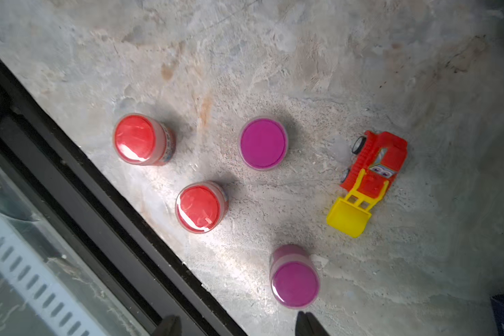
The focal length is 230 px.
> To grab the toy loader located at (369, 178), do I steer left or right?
right
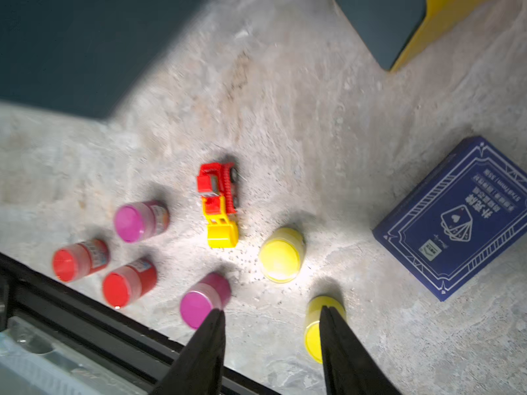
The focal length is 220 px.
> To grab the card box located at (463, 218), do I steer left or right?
right
